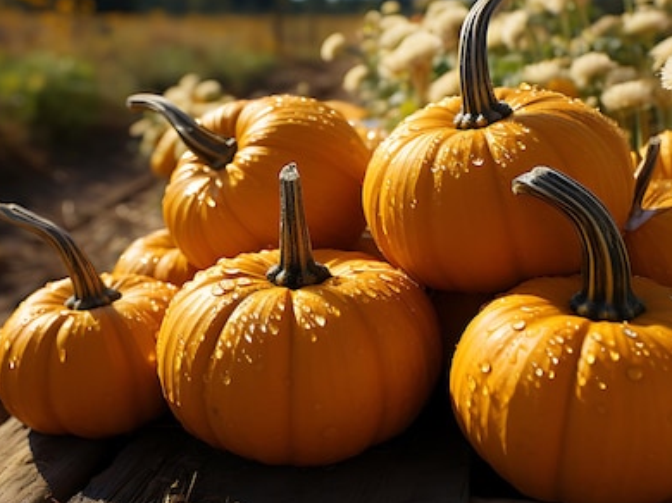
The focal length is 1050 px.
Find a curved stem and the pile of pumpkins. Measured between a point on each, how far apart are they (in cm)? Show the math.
Curved stem: at (593, 245), depth ~ 52.0 cm
Pile of pumpkins: at (379, 278), depth ~ 59.2 cm
Difference in the image plane ~ 10.8 cm
Depth difference = 59.2 - 52.0 = 7.2 cm
Total distance = sqrt(difference in the image plane**2 + depth difference**2) = sqrt(10.8**2 + 7.2**2) = 13.0 cm
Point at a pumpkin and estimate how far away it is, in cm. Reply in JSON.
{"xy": [605, 378], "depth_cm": 49.4}
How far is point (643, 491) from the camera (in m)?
0.505
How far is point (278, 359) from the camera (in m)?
0.546
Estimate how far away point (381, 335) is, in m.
0.559
